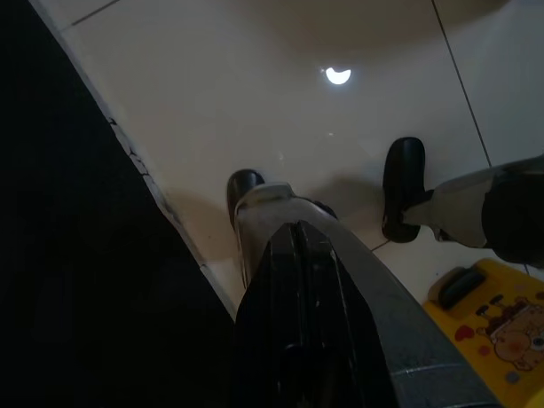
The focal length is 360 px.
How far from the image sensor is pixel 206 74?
55.6 centimetres

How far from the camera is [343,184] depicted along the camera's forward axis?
63.1cm

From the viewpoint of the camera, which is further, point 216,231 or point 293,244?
point 216,231

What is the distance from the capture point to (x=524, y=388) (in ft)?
1.41

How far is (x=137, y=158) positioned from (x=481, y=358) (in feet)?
1.89

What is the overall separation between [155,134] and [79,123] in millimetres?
110

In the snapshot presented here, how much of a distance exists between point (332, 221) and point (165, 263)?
459 millimetres

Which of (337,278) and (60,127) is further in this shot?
(60,127)

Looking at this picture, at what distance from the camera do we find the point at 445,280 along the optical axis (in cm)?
66.7

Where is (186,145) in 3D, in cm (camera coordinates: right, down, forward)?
(-13.4, -9.1, 57.1)

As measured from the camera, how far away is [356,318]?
0.07 m

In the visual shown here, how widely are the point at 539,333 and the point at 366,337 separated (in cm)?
54.4

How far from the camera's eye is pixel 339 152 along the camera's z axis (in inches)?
24.33

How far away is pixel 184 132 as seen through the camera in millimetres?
567

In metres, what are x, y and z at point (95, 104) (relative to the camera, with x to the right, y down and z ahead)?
(-0.263, -0.149, 0.538)

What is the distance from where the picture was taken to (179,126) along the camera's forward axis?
0.56 m

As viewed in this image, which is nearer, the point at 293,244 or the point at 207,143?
the point at 293,244
